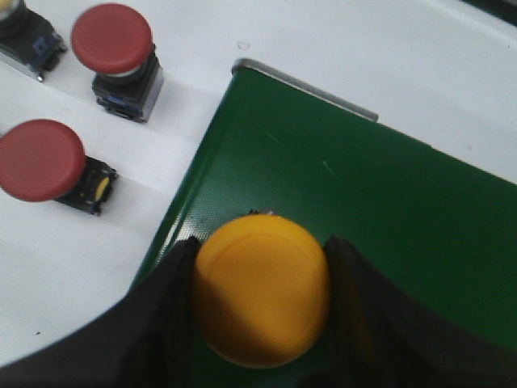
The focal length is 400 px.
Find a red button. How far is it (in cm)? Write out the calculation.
Pixel: (42, 153)
Endpoints: (42, 120), (42, 200)
Span in the image = 200 − 120 = 80 px
Real span ≈ 3.7 cm
Distance = focal length × real span ÷ span in the image = 400 × 3.7 ÷ 80 = 18.5 cm
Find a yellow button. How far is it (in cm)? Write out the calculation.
Pixel: (261, 297)
Endpoints: (261, 214), (261, 367)
Span in the image = 367 − 214 = 153 px
Real span ≈ 4.0 cm
Distance = focal length × real span ÷ span in the image = 400 × 4.0 ÷ 153 = 10.5 cm
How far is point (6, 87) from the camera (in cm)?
25.5
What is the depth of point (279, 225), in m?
0.111
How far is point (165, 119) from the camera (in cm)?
26.6
